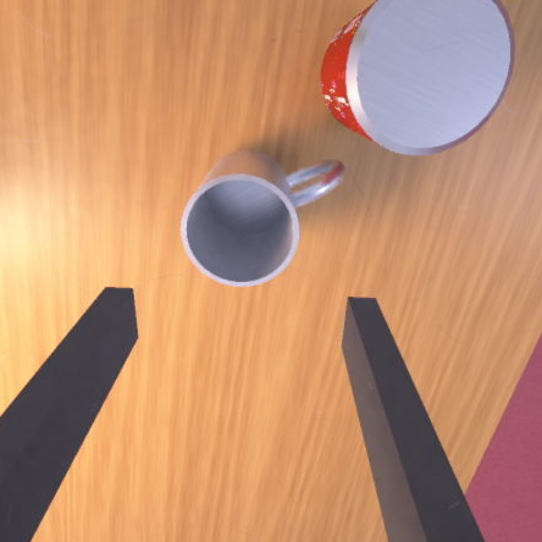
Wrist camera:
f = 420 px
Prompt: Determine the lateral and vertical displacement of the end effector required to align it with the can in the end effector's frame. A rough figure will do.
Response: About 7 cm to the right and 8 cm up.

Prompt: Which ways, and how much each, should the gripper shift so its fingertips land on the surface at x=316, y=68? A rough figure will do.
Response: 4 cm to the right, 8 cm up and 19 cm forward to reach the surface at x=316, y=68.

Prompt: Side of the surface at x=443, y=413 with respect to the end effector: left or right?
Response: It's right for the surface at x=443, y=413.

Prompt: How far forward of the tool tip is the mug, along the tool axis? A rough figure will do.
Response: The mug: 18 cm.

Prompt: What's the approach distance from the fingertips to the surface at x=443, y=413? A rough figure will do.
Response: 18 cm in the pointing direction.

